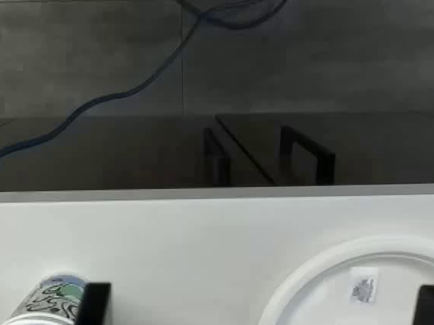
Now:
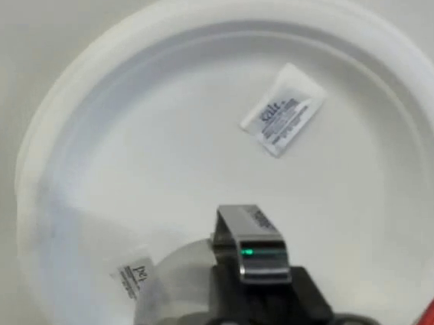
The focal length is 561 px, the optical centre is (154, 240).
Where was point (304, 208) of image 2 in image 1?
out of view
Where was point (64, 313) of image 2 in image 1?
out of view
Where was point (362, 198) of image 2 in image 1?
out of view
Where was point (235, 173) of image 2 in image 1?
out of view
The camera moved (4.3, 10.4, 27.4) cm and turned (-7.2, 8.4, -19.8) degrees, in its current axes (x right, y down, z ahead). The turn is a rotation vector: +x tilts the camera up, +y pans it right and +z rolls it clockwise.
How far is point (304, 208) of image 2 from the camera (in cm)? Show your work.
Match in image 1: out of view, so can't triangulate
Depth by eye ≈ 29.4 cm
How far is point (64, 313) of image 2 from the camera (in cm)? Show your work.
Match in image 1: out of view, so can't triangulate
Depth by eye ≈ 30.2 cm
